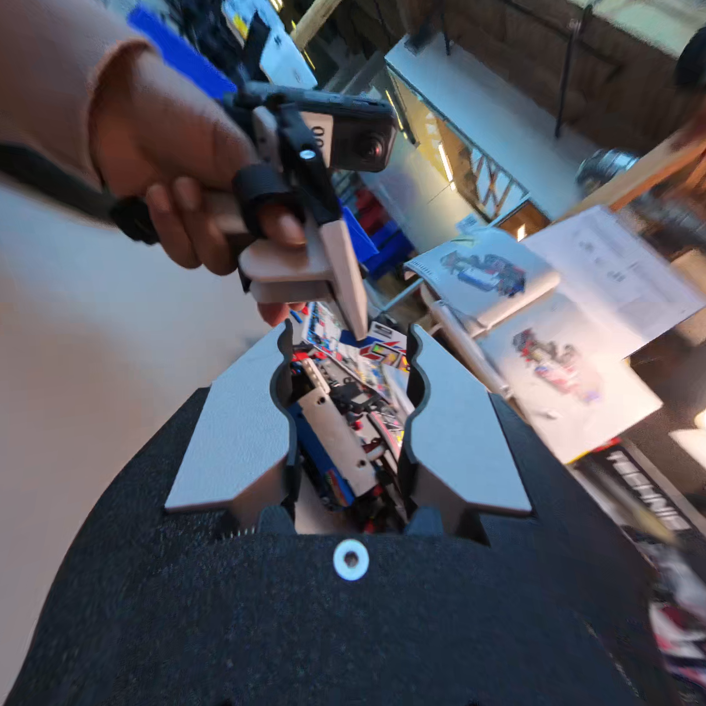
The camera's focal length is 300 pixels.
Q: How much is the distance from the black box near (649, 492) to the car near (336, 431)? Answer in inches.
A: 21 in
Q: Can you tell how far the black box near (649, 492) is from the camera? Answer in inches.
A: 18 in
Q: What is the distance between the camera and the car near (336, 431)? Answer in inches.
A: 10 in
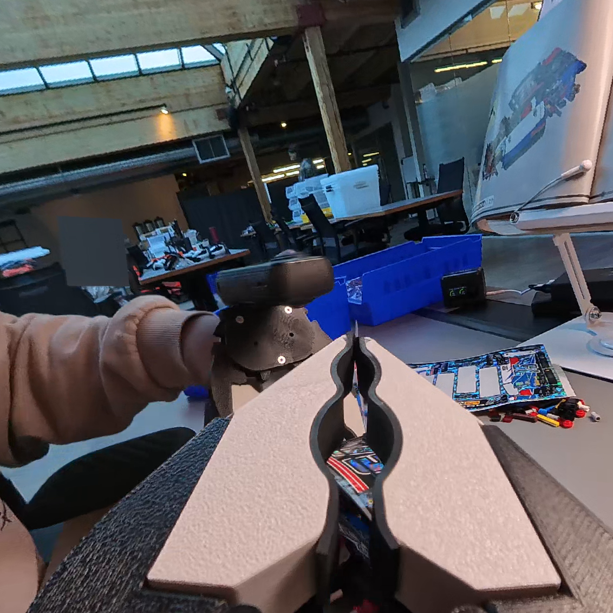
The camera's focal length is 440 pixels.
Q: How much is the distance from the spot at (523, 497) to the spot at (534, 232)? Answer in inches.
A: 19 in
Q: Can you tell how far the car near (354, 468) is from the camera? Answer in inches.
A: 11 in
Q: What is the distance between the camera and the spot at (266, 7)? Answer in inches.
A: 227 in
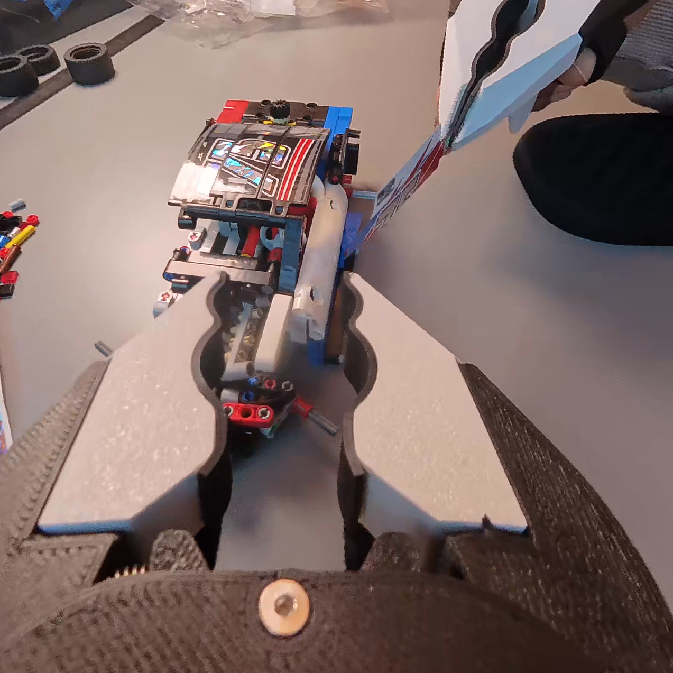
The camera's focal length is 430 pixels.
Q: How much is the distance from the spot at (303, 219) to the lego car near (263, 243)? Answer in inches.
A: 1 in
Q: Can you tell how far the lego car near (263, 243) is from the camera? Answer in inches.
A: 8 in
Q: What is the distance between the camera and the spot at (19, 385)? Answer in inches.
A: 8 in
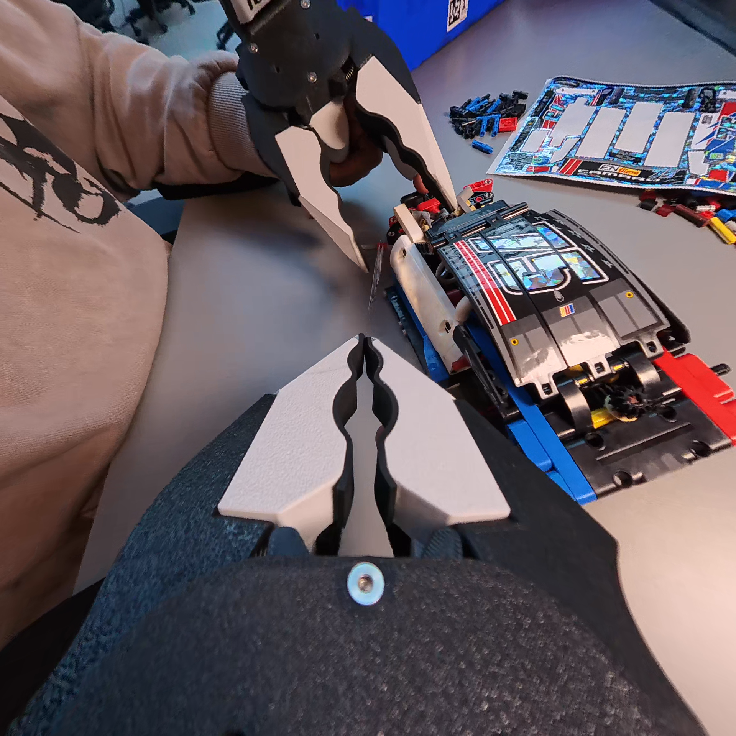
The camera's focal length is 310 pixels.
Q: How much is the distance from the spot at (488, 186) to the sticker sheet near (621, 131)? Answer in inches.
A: 6 in
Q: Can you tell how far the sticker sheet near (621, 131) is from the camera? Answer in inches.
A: 11 in
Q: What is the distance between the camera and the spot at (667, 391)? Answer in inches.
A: 5 in
